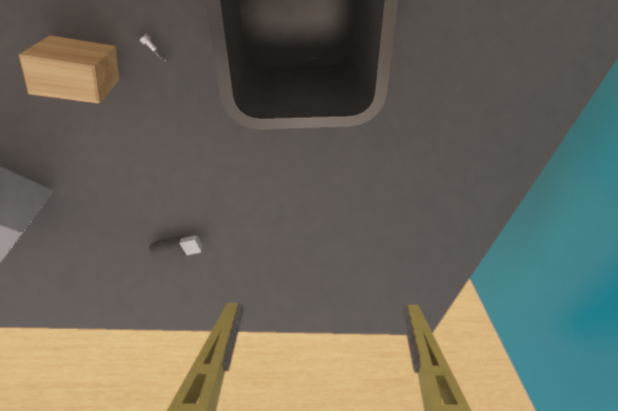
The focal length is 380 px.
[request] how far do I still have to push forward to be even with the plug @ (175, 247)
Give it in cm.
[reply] 19.2
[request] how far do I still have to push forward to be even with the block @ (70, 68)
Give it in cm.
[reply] 14.2
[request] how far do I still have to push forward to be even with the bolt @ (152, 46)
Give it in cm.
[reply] 18.2
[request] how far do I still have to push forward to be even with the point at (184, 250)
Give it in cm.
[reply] 19.6
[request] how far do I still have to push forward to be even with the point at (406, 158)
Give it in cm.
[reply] 22.4
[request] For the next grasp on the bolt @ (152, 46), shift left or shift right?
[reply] left
